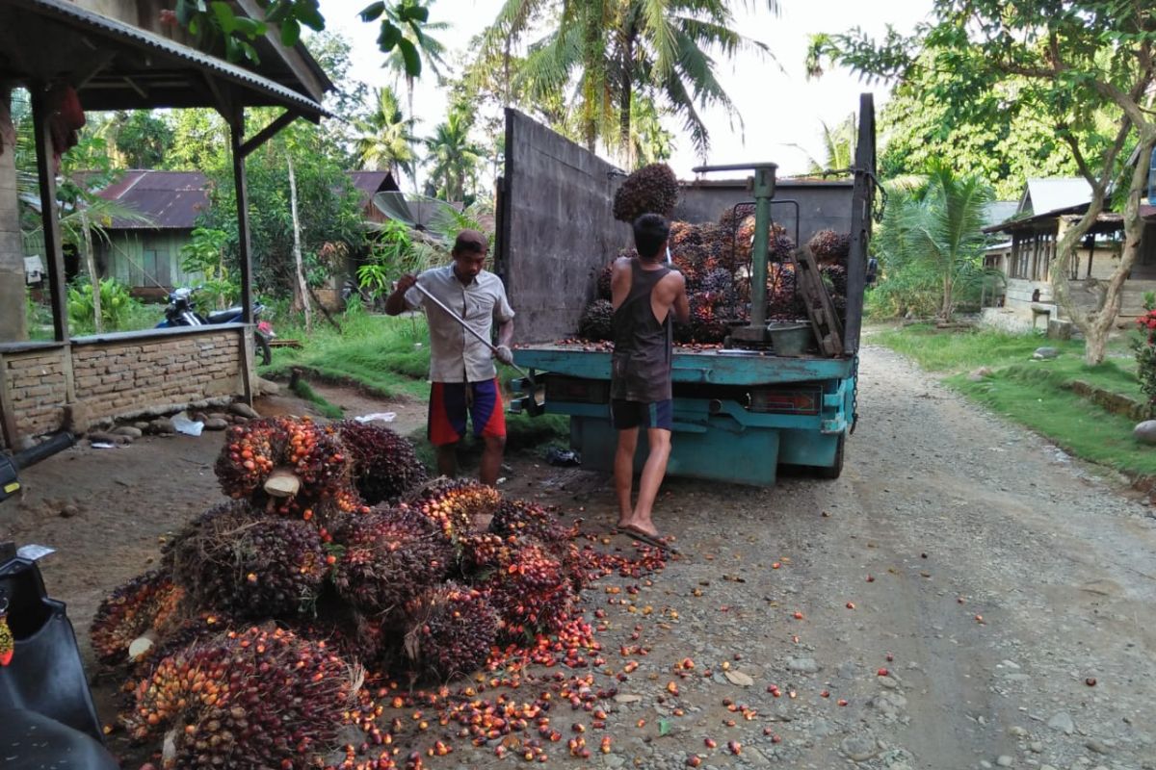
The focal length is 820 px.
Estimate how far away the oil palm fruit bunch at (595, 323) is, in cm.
684.4
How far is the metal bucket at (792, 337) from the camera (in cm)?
562.5
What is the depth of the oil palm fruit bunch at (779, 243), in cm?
706.8
